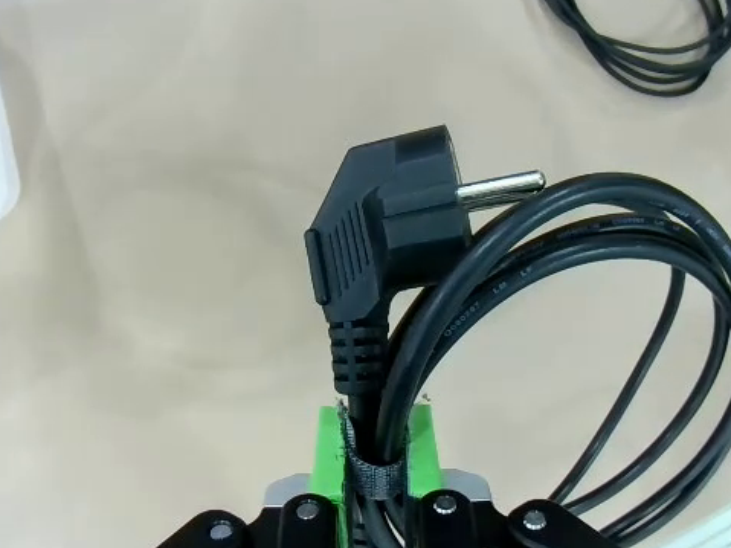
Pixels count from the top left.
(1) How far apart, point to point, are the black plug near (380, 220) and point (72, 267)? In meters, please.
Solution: 0.282 meters
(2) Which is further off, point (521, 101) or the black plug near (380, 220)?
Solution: point (521, 101)
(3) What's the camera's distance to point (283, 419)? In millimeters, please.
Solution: 337 millimeters
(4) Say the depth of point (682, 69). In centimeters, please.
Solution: 31.9 centimeters
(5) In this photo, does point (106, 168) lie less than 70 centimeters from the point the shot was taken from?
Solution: yes
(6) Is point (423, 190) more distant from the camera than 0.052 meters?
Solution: yes
